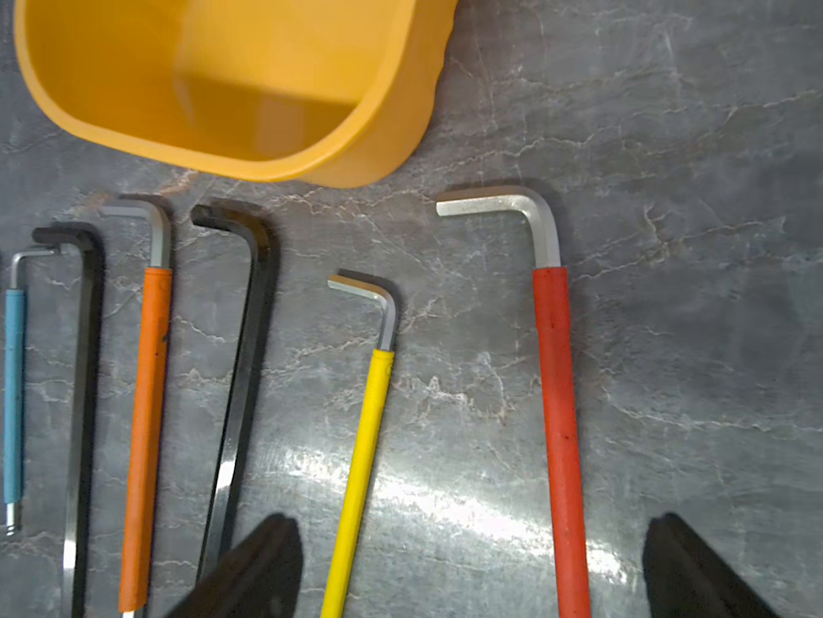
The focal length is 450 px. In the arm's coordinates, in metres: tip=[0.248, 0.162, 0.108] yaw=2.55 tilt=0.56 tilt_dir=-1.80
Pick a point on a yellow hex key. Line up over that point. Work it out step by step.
Yellow hex key: at (380, 365)
Where the gripper would land: (517, 431)
Error right in the picture ≈ -0.059 m
Error up in the picture ≈ 0.025 m
Picture right, in the arm's axes = (cos(yaw), sin(yaw)) = (cos(2.55), sin(2.55)) = (-0.830, 0.558)
Picture up, in the arm's axes = (-sin(yaw), cos(yaw)) = (-0.558, -0.830)
Move = error right × picture right + error up × picture up = -0.059 × (-0.830, 0.558) + 0.025 × (-0.558, -0.830) = (0.035, -0.054) m
New position = tip + move = (0.248, 0.162) + (0.035, -0.054) = (0.283, 0.108) m
Length of the move = √(0.035² + (-0.054)²) = 0.064 m
Already lined up (within 0.02 m)? 0.064 ≥ 0.02, so no
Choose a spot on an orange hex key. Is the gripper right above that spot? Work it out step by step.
Orange hex key: at (156, 298)
Where the gripper would land: (517, 431)
Error right in the picture ≈ -0.178 m
Error up in the picture ≈ 0.053 m
Picture right, in the arm's axes = (cos(yaw), sin(yaw)) = (cos(2.55), sin(2.55)) = (-0.830, 0.558)
Picture up, in the arm's axes = (-sin(yaw), cos(yaw)) = (-0.558, -0.830)
Move = error right × picture right + error up × picture up = -0.178 × (-0.830, 0.558) + 0.053 × (-0.558, -0.830) = (0.118, -0.143) m
New position = tip + move = (0.248, 0.162) + (0.118, -0.143) = (0.366, 0.019) m
Length of the move = √(0.118² + (-0.143)²) = 0.185 m
Lined up (within 0.02 m)? 0.185 ≥ 0.02, so no
